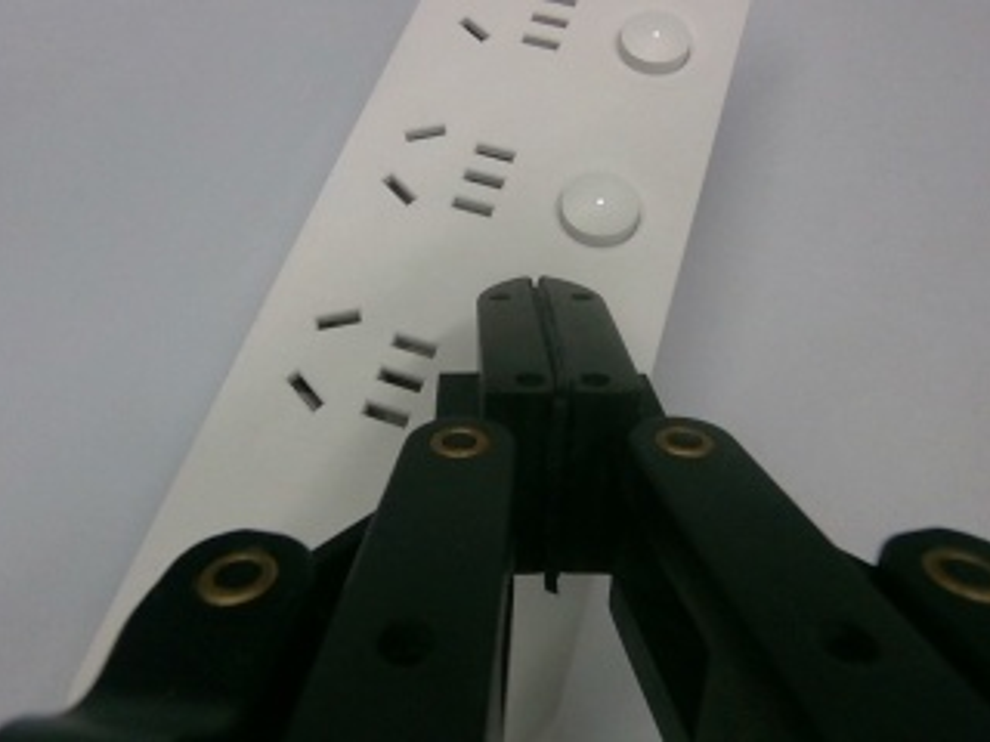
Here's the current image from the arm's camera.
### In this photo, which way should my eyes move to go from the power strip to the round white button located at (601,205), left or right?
Right

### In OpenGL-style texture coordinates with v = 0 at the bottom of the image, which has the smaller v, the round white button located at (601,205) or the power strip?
The power strip

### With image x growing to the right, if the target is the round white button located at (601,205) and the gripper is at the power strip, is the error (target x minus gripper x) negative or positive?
Positive

